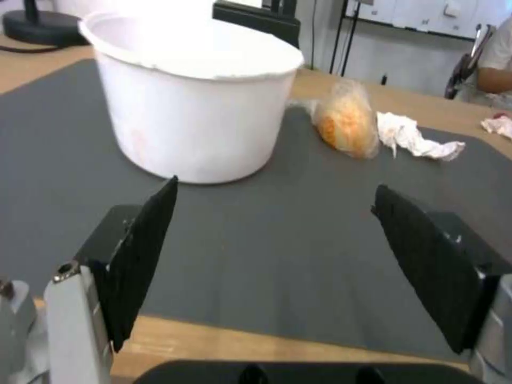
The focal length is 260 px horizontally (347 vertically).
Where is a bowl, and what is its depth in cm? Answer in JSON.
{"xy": [197, 97], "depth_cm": 20.1}
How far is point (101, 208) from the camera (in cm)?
20.6
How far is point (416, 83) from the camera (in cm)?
290.2
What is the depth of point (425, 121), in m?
0.54
